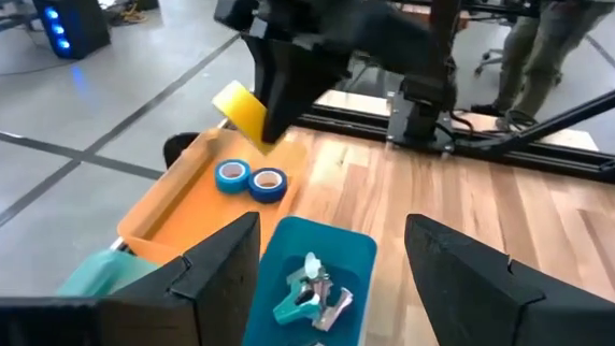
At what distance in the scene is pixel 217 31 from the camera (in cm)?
367.1

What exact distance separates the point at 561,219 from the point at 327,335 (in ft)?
1.43

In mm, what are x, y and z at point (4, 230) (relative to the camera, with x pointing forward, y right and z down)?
(1541, -1371, 260)

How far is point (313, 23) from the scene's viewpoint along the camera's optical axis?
22.8 cm

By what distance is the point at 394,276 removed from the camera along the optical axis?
468 millimetres

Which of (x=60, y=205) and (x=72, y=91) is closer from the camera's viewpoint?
(x=60, y=205)

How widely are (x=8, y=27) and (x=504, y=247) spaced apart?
13.804 feet

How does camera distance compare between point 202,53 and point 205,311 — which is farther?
point 202,53

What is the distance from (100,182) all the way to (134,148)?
1.032ft

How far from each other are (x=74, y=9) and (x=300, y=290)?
3436mm

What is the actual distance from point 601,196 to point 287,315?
0.59 m

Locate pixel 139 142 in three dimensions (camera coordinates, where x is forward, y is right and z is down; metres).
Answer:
(2.104, -1.027, -0.187)

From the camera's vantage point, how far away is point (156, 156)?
79.05 inches

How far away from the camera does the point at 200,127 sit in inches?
89.10

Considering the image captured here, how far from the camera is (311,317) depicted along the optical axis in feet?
1.32

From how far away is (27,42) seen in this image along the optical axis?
3.21 m

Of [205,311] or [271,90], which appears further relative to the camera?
[271,90]

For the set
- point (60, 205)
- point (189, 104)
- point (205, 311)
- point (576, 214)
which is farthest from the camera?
point (189, 104)

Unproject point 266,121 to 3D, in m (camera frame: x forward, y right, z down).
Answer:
(0.253, -0.030, -0.037)

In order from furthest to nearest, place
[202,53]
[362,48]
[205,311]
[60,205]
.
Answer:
[202,53]
[60,205]
[362,48]
[205,311]

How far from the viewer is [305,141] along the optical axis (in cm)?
70.5

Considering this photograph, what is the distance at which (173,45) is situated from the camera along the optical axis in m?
3.31

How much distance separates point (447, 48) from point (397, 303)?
1.266ft
